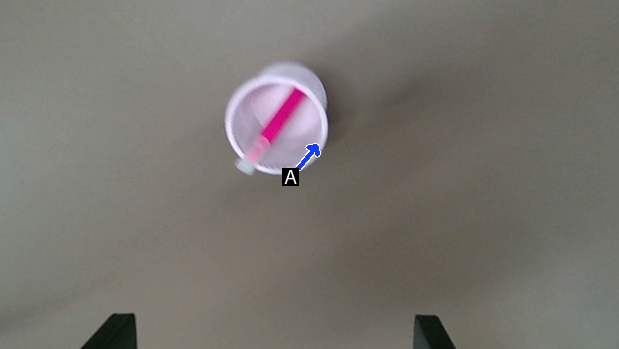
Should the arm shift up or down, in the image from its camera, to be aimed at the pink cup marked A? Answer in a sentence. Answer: To aim directly at the pink cup marked A, the end effector must shift, in its own camera frame, up.
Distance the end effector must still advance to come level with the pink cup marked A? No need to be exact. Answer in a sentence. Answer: The approach depth from the fingertips to the pink cup marked A is about 29 cm.
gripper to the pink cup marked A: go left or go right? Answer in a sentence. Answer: To grasp the pink cup marked A, the jaws have to slide right.
